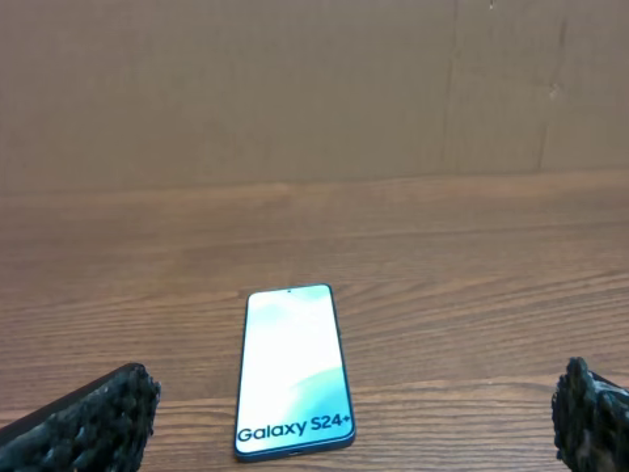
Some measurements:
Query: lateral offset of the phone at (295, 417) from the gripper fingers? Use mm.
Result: The arm's lateral step to align the jaws with the phone at (295, 417) is 41 mm to the left.
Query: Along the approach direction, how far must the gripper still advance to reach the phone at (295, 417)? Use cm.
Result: The axial distance from the jaws to the phone at (295, 417) is 12.1 cm.
